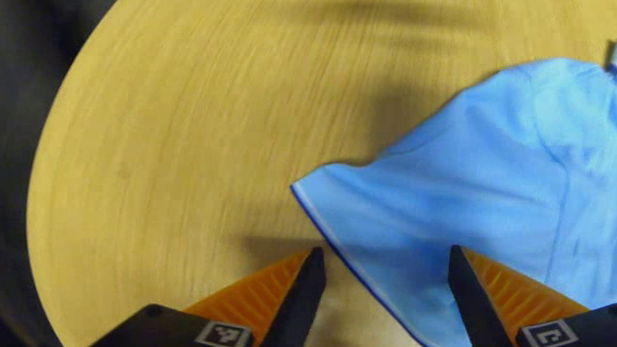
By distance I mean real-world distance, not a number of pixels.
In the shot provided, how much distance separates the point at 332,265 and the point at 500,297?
8.2 cm

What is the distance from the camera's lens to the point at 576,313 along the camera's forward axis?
60 millimetres

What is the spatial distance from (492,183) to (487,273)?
0.184ft

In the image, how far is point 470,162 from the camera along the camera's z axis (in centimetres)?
13.8

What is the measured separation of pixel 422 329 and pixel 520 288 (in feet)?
0.20

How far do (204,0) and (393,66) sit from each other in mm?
176

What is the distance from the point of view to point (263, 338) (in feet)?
0.27

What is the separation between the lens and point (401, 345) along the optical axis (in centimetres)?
13.1

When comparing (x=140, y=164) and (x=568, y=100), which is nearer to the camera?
(x=568, y=100)

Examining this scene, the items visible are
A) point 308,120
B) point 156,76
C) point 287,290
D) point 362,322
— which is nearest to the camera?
point 287,290

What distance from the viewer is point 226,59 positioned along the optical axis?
18.5 cm

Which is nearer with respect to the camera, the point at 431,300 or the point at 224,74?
the point at 431,300

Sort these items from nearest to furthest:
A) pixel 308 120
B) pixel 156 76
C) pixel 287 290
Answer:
pixel 287 290
pixel 308 120
pixel 156 76

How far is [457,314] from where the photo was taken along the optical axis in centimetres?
12.7

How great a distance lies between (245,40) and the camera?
0.18m

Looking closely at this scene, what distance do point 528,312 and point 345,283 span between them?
8.9 cm

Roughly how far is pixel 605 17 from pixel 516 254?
24.3 centimetres

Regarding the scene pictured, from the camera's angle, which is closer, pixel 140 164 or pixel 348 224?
pixel 348 224

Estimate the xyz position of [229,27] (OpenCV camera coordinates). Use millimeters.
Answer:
(-63, -114, 191)

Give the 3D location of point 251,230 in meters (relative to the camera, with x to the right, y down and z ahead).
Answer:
(-0.031, 0.035, 0.158)

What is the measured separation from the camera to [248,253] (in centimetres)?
15.6

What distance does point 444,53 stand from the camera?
0.504 feet

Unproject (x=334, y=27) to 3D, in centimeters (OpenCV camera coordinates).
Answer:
(1.2, -10.5, 17.3)
